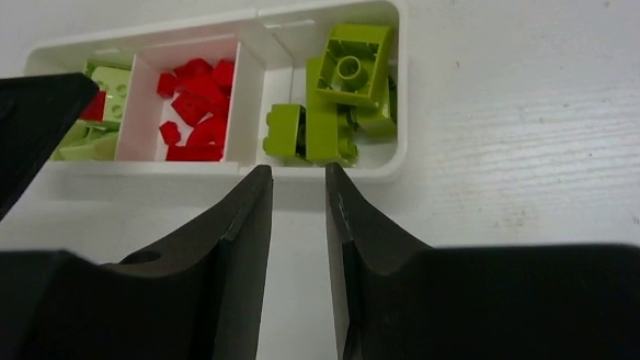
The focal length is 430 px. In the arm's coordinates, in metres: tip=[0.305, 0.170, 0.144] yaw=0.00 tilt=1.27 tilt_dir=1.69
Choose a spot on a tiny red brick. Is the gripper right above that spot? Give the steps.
Tiny red brick: at (171, 135)
Where the gripper would land: (383, 219)
Gap right in the image ≈ -0.150 m
Gap up in the image ≈ 0.069 m
Image right, in the arm's axes = (cos(yaw), sin(yaw)) = (cos(0.00), sin(0.00)) = (1.000, 0.000)
Image up, in the arm's axes = (-sin(yaw), cos(yaw)) = (0.000, 1.000)
Move = gap right × image right + gap up × image up = -0.150 × (1.000, 0.000) + 0.069 × (0.000, 1.000) = (-0.150, 0.069) m
New position = tip + move = (0.305, 0.170) + (-0.150, 0.069) = (0.155, 0.239) m
Distance to move = √((-0.150)² + 0.069²) = 0.165 m
Lined up (within 0.02 m)? 0.165 ≥ 0.02, so no
